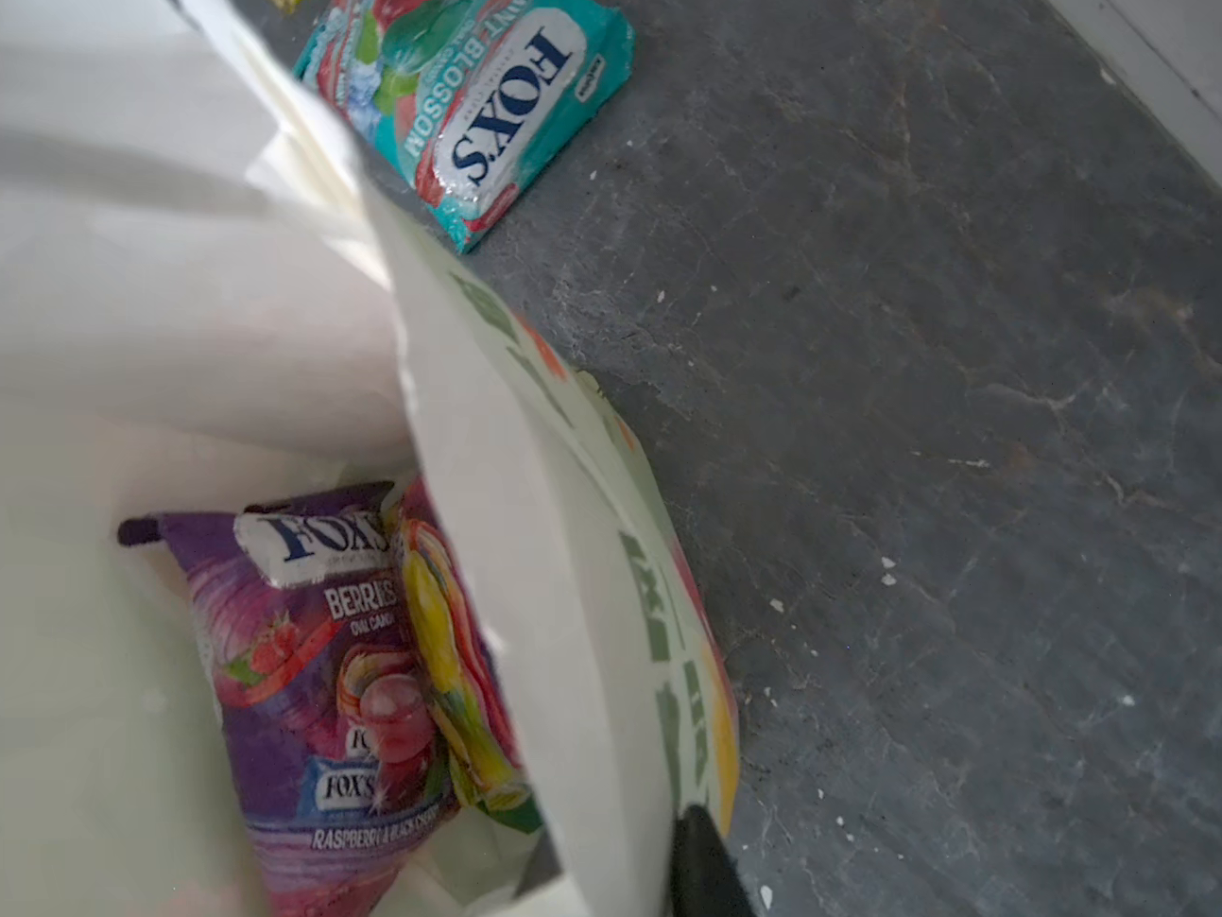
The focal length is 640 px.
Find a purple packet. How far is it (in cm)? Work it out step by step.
Location: (314, 668)
Edge pixels: (252, 507), (383, 896)
Apparent size = √((383 − 252)² + (896 − 507)²) = 410 px
Actual size ≈ 12.6 cm
Distance = focal length × actual size / apparent size = 640 × 12.6 / 410 = 19.7 cm
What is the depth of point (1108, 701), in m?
0.269
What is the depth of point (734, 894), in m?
0.072
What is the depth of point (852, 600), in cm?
29.0
